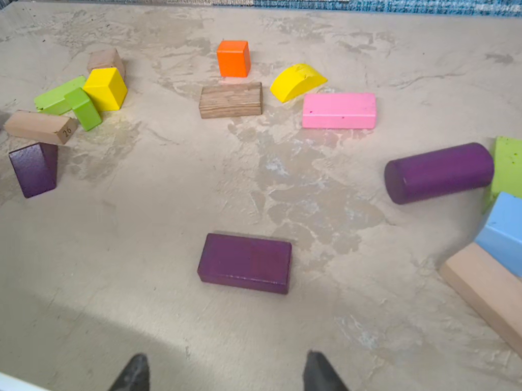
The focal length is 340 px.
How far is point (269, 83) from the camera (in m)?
0.35
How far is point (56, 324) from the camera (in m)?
0.24
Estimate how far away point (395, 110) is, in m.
0.30
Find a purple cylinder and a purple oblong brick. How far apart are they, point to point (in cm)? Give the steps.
Purple cylinder: pixel (437, 172), depth ≈ 22.9 cm
Purple oblong brick: pixel (243, 262), depth ≈ 22.6 cm
Offset in the image plane ≈ 14.0 cm
Depth offset = 22.9 − 22.6 = 0.3 cm
Straight-line distance = √(offset in the image plane² + depth offset²) = √(14.0² + 0.3²) = 14.0 cm
